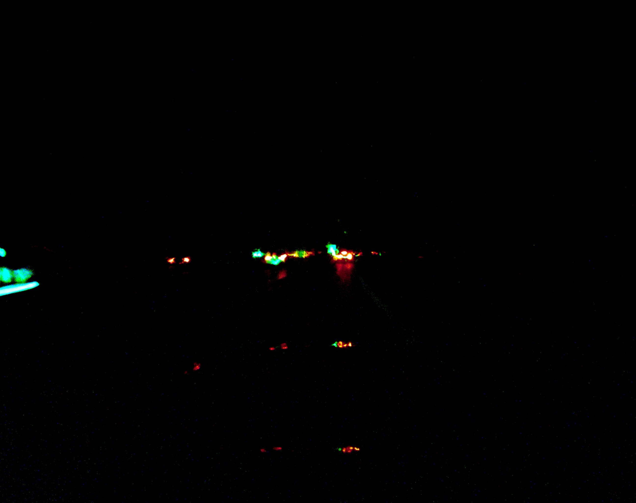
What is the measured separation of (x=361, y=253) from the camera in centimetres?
5490

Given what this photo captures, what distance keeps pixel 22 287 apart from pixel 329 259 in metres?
59.8

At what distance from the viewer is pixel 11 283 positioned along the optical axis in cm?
1155

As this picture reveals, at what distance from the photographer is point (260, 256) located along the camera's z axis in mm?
21568

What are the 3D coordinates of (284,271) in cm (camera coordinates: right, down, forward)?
(-296, 163, 1853)

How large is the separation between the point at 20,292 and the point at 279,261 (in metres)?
14.5

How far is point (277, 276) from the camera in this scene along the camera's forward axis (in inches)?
593

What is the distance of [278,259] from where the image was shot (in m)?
21.6

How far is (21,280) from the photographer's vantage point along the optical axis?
12.0 meters

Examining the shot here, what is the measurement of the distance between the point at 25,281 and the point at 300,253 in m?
44.1

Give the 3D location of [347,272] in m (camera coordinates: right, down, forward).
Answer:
(1.74, 1.57, 16.54)

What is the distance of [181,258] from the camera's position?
20043 millimetres

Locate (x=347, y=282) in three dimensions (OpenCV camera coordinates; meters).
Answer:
(1.21, 1.55, 11.62)

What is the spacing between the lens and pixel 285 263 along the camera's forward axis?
71.4ft

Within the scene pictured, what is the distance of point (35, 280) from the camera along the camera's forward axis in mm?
12588
